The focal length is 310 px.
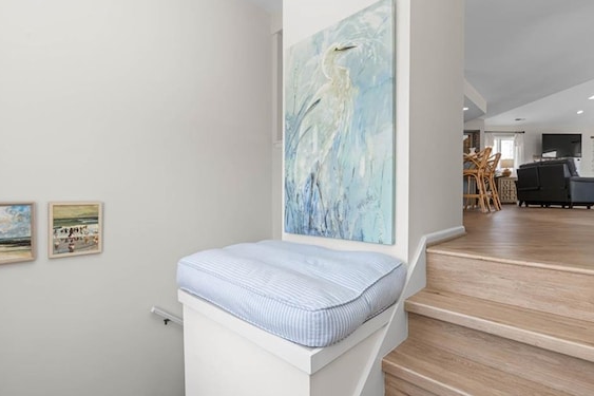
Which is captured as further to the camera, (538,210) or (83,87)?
(538,210)

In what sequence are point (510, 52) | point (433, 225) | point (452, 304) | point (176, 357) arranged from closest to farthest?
point (452, 304), point (433, 225), point (176, 357), point (510, 52)

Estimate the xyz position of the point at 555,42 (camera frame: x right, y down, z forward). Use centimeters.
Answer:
(308, -185, 369)

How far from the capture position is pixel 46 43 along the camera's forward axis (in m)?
1.75

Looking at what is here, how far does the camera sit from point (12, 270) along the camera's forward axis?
1.66 metres

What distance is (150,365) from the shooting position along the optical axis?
7.28 feet

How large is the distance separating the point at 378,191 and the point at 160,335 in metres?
1.93

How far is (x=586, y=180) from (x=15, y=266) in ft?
24.4

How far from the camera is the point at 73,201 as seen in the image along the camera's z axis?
1842 millimetres

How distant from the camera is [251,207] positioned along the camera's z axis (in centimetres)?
283

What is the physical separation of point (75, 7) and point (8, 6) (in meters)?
0.32

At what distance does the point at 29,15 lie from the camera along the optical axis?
5.58 feet

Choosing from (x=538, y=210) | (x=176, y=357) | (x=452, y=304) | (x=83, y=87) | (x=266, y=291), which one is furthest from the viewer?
(x=538, y=210)

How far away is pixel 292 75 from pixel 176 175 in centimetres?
116

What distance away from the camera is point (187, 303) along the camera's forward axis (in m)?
1.36

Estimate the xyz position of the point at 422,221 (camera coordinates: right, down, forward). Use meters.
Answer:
(0.57, 0.11, 1.40)

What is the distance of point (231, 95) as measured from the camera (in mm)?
2672

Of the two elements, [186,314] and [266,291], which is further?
[186,314]

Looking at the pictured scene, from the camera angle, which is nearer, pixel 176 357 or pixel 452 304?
pixel 452 304

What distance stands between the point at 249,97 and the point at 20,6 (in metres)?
1.55

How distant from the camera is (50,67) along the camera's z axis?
1761mm

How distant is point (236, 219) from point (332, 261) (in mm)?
1637

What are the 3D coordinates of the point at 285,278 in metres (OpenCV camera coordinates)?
(-0.04, 0.26, 1.02)
